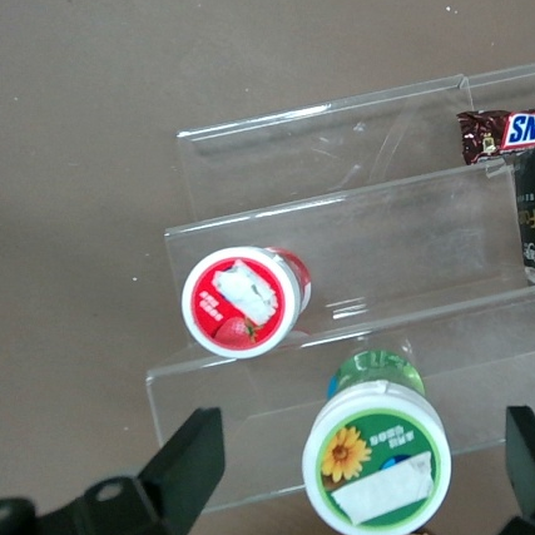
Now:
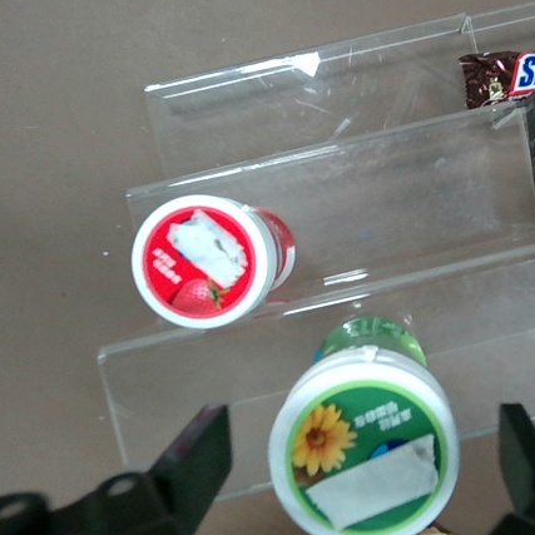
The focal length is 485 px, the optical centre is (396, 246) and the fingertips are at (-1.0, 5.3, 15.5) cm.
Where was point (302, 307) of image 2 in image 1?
[320, 340]
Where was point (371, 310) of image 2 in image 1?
[378, 342]
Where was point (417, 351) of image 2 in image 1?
[417, 380]
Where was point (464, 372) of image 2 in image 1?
[455, 397]
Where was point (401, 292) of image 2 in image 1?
[404, 329]
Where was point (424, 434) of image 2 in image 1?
[423, 451]
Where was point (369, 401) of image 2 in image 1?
[382, 425]
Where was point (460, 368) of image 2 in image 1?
[452, 394]
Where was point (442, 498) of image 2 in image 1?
[436, 501]
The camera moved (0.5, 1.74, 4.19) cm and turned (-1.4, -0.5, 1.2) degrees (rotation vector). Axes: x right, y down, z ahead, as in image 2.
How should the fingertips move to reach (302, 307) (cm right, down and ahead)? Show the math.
In image 1: (320, 340)
Lens distortion: small
With the camera's turn undone = (320, 340) rotated by (1.4, 0.5, -1.2) degrees = (327, 329)
Disparity in x = 327 - 302 = 25 px
Pixels from centre = 327 - 396 = -69 px
Depth = (focal length * move right - pixels from centre * move ahead) / disparity = (485 * 0.5 - (-69) * 4.19) / 25 = (242.5 - (-289.11)) / 25 = 531.61 / 25 = 21.3 cm
Right of the camera = (x - centre x) * depth / focal length = (302 - 396) * 21.3 / 485 = -4.1 cm
Down from the camera = (y - centre y) * depth / focal length = (307 - 246) * 21.3 / 485 = 2.7 cm
From the fingertips = (right, down, depth) - fingertips = (-4.1, 2.7, 21.3) - (-1.0, 5.3, 15.5) = (-3.1, -2.6, 5.8) cm
If I closed now, would that point be between the fingertips? no
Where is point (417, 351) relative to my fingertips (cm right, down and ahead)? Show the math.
In image 1: (417, 380)
Lens distortion: small
With the camera's turn undone = (417, 380) rotated by (1.4, 0.5, -1.2) degrees = (424, 367)
Disparity in y = 367 - 351 = 16 px
Pixels from centre = 367 - 246 = 121 px
Depth = (focal length * move down - pixels from centre * move ahead) / disparity = (485 * 1.74 - 121 * 4.19) / 16 = (843.9 - 506.99) / 16 = 336.91 / 16 = 21.1 cm
Right of the camera = (x - centre x) * depth / focal length = (417 - 396) * 21.1 / 485 = 0.9 cm
Down from the camera = (y - centre y) * depth / focal length = (351 - 246) * 21.1 / 485 = 4.6 cm
From the fingertips = (right, down, depth) - fingertips = (0.9, 4.6, 21.1) - (-1.0, 5.3, 15.5) = (1.9, -0.7, 5.6) cm
If I closed now, would that point be between the fingertips? no
